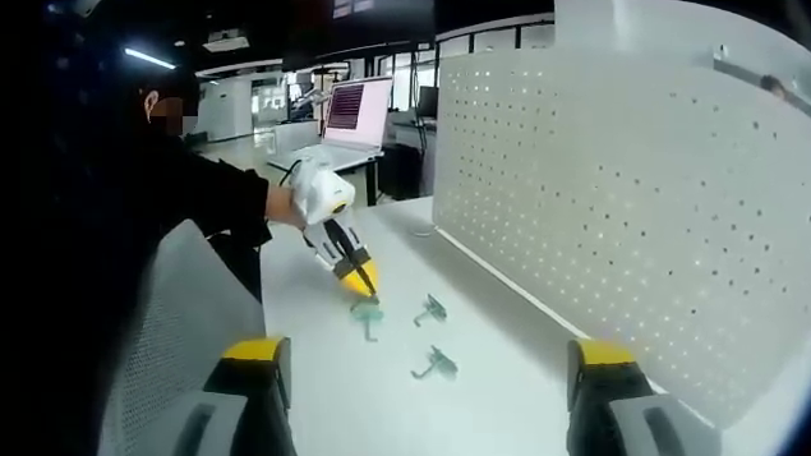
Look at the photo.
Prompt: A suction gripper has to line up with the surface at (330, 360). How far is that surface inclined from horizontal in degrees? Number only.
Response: 0

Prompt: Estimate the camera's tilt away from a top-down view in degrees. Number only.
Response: 63

